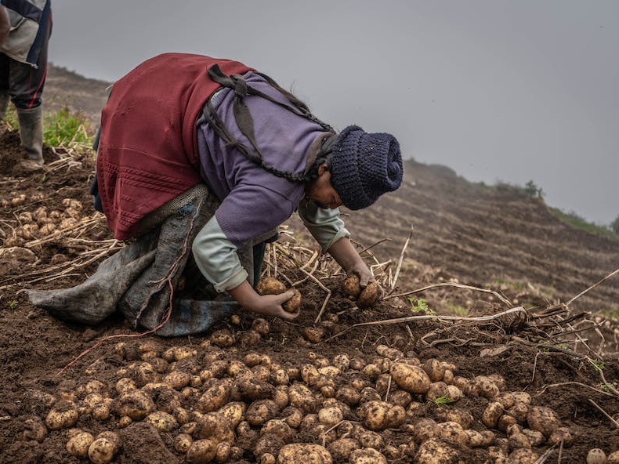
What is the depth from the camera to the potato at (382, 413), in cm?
199.5
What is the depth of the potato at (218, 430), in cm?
185.5
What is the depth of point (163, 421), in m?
1.923
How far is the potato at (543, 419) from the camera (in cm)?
202.3
